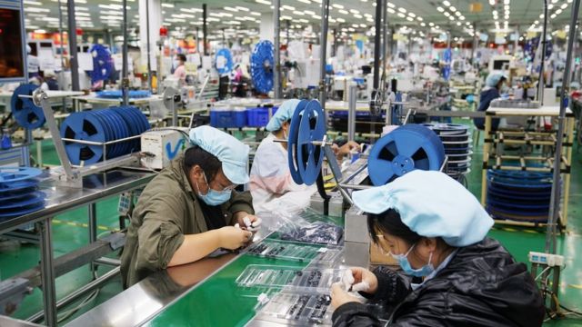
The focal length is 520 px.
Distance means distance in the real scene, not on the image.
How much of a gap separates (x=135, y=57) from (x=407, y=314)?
41.8 feet

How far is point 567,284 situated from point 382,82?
109 inches

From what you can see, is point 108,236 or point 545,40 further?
point 545,40

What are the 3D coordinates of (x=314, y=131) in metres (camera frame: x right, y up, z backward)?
(0.10, 0.14, -2.28)

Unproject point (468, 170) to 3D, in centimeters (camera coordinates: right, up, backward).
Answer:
(160, -6, -467)

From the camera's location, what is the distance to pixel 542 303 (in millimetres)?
1291

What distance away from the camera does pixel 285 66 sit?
6.43 meters

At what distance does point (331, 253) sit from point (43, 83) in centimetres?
900

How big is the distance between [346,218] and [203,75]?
937 cm

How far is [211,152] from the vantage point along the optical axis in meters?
2.10

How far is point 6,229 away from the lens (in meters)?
2.54

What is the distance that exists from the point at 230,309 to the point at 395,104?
252 centimetres

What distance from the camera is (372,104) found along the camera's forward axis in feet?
13.2

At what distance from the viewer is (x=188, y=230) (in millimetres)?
2195

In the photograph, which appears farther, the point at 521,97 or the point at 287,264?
the point at 521,97

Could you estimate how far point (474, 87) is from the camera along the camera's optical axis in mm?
14570

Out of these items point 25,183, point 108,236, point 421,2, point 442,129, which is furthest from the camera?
point 421,2

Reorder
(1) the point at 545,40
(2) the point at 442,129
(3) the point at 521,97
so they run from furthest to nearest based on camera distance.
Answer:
(3) the point at 521,97
(1) the point at 545,40
(2) the point at 442,129

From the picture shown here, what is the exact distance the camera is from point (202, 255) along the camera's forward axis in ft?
6.62

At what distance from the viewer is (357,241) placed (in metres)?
2.01

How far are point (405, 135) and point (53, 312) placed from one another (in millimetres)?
2161

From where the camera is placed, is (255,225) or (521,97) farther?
(521,97)

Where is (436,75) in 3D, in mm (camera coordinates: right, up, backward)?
(3601, 2165, -12766)
